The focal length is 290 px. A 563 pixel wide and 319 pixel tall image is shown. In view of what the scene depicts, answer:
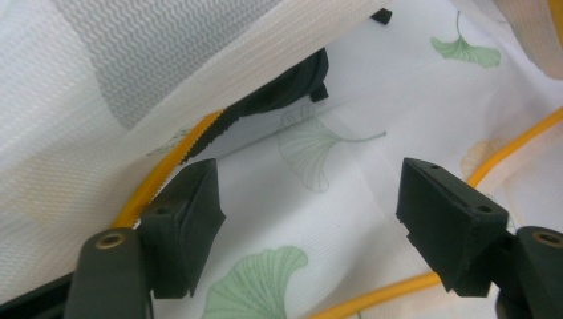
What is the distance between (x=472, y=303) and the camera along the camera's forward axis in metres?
0.14

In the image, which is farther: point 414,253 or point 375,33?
point 375,33

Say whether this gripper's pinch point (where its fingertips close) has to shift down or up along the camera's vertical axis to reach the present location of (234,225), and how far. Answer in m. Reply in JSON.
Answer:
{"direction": "down", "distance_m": 0.023}

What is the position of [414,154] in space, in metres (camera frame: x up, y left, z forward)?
(0.002, -0.078, 0.165)

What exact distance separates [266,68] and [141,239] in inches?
2.18

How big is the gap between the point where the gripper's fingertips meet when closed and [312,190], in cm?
3.2

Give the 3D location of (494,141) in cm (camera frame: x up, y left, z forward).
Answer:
(1.1, -13.9, 18.5)

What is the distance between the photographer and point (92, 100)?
6.9 cm

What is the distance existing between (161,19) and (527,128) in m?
0.24

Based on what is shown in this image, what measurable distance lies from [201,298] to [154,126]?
0.07 m

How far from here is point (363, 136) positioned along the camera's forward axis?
0.528 feet

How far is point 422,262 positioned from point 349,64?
0.391 ft

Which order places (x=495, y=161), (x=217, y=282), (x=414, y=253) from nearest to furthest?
(x=217, y=282)
(x=414, y=253)
(x=495, y=161)

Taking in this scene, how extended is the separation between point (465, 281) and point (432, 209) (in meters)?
0.02

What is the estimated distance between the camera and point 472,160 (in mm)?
175

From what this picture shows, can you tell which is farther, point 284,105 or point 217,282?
point 284,105

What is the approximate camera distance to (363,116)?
166 millimetres

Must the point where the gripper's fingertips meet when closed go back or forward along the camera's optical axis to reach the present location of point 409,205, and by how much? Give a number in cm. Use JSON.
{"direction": "back", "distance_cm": 2.3}

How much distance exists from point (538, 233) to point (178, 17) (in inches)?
3.81

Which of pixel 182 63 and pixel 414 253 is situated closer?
pixel 182 63

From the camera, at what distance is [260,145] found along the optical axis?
0.14m

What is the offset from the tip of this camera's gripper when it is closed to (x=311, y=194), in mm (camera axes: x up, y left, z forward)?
(-11, -5, 29)

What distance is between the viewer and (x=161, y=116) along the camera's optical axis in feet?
0.26

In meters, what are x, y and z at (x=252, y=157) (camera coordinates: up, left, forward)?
(0.001, 0.013, 0.141)

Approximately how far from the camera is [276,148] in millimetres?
146

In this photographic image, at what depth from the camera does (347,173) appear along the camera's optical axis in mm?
150

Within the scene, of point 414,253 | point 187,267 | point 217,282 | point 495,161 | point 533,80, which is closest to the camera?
point 187,267
